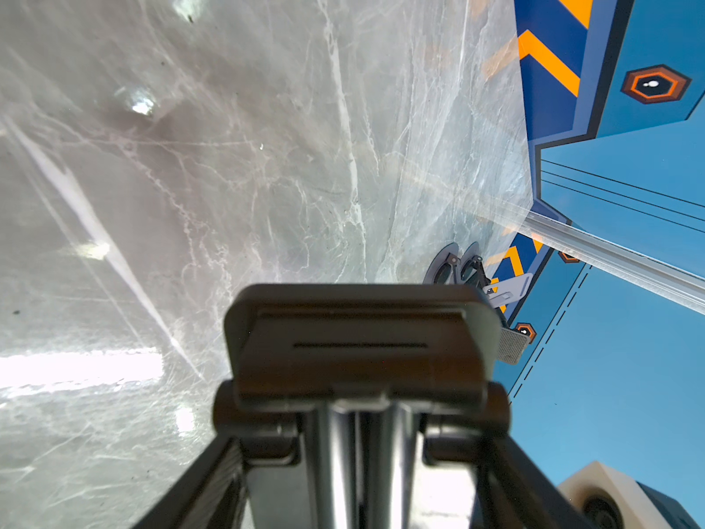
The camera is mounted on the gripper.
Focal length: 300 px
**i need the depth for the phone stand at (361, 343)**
~0.068 m

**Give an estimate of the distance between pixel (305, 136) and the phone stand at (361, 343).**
~0.118 m

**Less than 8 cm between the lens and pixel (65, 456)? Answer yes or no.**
no

